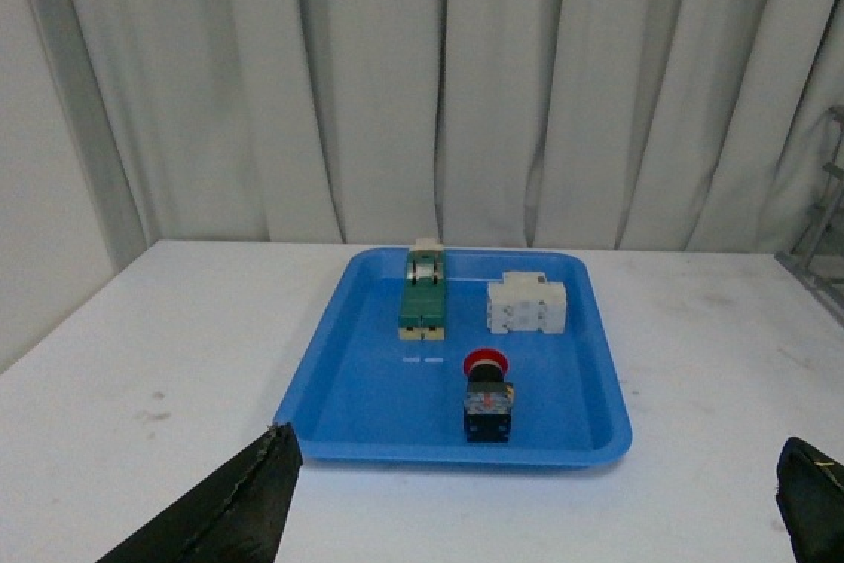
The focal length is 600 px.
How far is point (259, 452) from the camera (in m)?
0.088
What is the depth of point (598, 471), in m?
0.445
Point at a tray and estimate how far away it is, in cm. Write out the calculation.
Pixel: (375, 395)
Opposite edges: (305, 352), (611, 361)
Size in pixels = √((611 - 305)² + (361 - 352)²) = 306 px
Real size ≈ 26.5 cm
Depth = focal length × real size / size in pixels = 600 × 26.5 / 306 = 52.0 cm
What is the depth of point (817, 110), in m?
0.648
